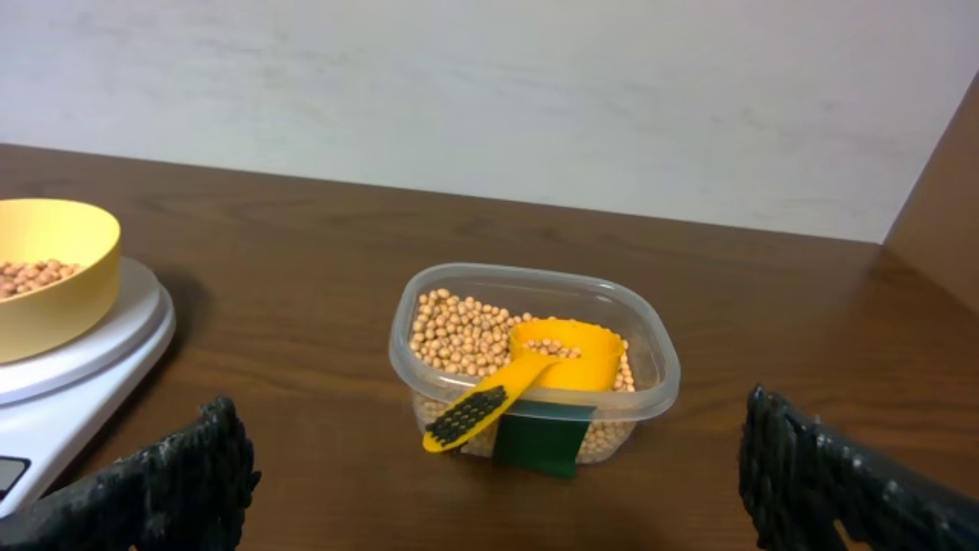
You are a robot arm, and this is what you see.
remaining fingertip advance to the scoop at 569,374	14.6 cm
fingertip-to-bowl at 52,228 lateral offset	27.4 cm to the left
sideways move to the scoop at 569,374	4.4 cm to the right
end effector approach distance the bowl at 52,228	21.9 cm
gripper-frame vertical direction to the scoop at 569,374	down
